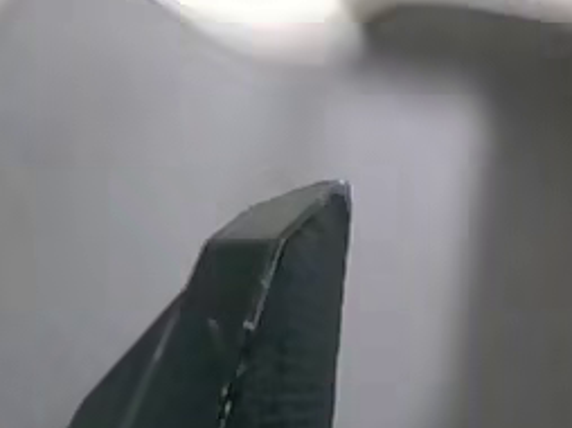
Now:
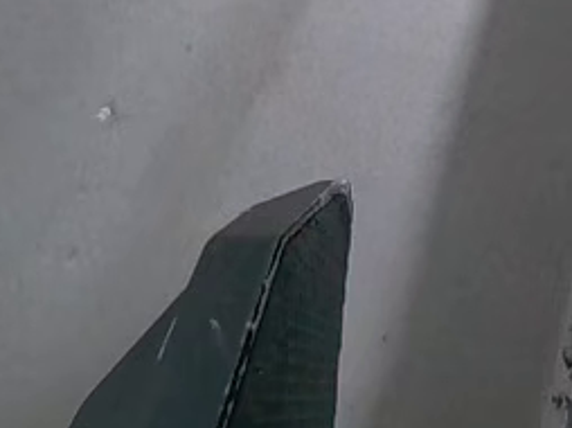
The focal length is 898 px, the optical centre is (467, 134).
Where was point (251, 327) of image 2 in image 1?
on the gripper
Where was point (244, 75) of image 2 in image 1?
out of view
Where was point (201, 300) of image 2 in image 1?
on the gripper
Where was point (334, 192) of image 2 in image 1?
on the gripper
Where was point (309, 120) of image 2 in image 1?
out of view
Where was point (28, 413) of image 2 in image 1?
out of view
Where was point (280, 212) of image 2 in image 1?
on the gripper
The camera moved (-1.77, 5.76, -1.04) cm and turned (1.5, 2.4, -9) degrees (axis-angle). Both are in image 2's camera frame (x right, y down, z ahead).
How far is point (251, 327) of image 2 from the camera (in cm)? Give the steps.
Same point in image 1: it moves with the camera, so can't triangulate
Depth by eye ≈ 7.0 cm
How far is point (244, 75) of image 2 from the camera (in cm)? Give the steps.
Same point in image 1: out of view, so can't triangulate
Depth by eye ≈ 14.9 cm
